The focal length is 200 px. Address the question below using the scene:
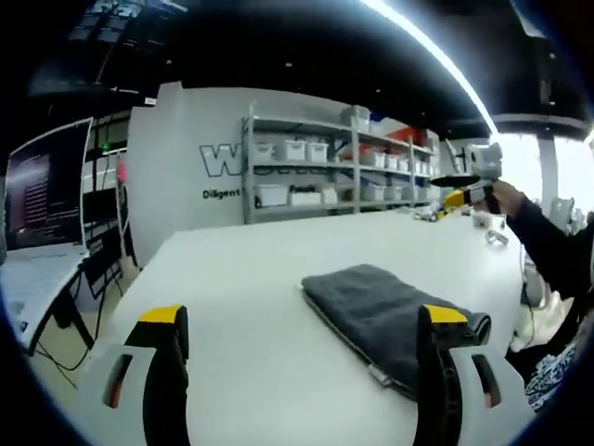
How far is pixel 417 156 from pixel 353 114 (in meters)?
2.28

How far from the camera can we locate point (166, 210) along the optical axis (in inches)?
86.52

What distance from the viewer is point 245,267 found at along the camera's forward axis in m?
0.51

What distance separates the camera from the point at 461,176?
331 millimetres

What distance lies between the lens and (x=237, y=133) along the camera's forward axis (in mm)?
2501

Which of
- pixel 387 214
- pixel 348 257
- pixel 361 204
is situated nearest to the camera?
pixel 348 257

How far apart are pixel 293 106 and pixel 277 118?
2.998 feet

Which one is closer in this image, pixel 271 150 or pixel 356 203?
pixel 271 150

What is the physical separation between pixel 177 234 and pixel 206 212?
170.8 centimetres

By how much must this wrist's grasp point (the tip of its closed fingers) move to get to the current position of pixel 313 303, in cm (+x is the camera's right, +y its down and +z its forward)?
(2.5, 9.3, 20.6)

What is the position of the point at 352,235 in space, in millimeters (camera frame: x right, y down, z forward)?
(224, 56, 829)

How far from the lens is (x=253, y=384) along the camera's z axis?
0.16m

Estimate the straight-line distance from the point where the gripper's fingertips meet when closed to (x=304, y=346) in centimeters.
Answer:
15.9

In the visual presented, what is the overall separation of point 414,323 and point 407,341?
0.134 feet

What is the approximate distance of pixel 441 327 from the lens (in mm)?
69

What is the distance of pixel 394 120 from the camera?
3811mm

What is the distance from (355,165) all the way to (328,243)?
2209mm

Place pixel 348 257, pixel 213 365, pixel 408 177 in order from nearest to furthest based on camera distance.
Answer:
pixel 213 365
pixel 348 257
pixel 408 177

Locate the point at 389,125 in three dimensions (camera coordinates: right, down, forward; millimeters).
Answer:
(2021, -2191, 3758)

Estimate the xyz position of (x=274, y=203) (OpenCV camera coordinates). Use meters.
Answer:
(-0.339, -0.240, 2.534)

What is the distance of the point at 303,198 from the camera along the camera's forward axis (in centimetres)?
270.0

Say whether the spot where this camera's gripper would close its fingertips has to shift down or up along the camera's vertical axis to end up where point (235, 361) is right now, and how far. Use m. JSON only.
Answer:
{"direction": "down", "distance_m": 0.126}

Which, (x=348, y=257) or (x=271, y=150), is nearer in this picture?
(x=348, y=257)

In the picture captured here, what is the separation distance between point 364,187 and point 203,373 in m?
3.55

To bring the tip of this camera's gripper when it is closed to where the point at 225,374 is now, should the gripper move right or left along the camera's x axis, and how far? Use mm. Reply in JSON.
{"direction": "left", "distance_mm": 87}

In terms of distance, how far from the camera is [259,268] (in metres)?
0.50
